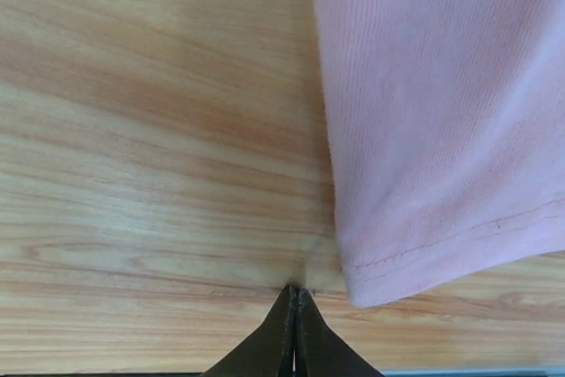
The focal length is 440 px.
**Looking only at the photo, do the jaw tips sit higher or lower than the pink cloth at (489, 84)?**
lower

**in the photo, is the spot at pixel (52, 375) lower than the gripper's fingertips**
yes

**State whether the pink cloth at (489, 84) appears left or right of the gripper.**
right

